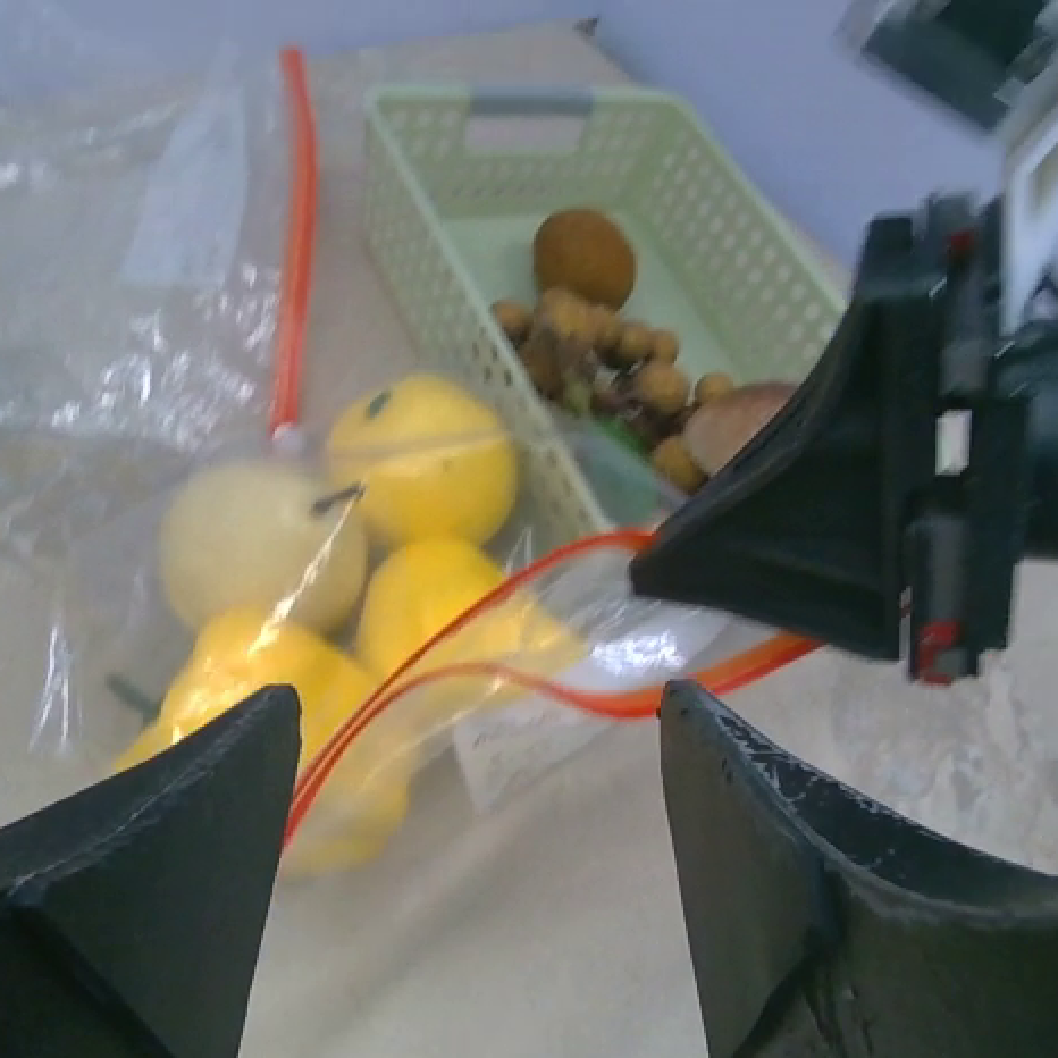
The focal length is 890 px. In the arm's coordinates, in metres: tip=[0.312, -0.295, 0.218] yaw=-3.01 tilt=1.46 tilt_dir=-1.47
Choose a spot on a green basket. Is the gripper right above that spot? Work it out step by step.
Green basket: at (466, 164)
Going straight down, the gripper lands at: (339, 954)
Offset right in the image ≈ 0.015 m
Offset up in the image ≈ 0.409 m
Image right, in the arm's axes = (cos(yaw), sin(yaw)) = (cos(-3.01), sin(-3.01)) = (-0.991, -0.131)
Image up, in the arm's axes = (-sin(yaw), cos(yaw)) = (0.131, -0.991)
Move = offset right × image right + offset up × image up = 0.015 × (-0.991, -0.131) + 0.409 × (0.131, -0.991) = (0.039, -0.407) m
Target = tip + move = (0.312, -0.295) + (0.039, -0.407) = (0.351, -0.702) m
Distance to move = √(0.039² + (-0.407)²) = 0.409 m
Lined up (within 0.02 m)? 0.409 ≥ 0.02, so no
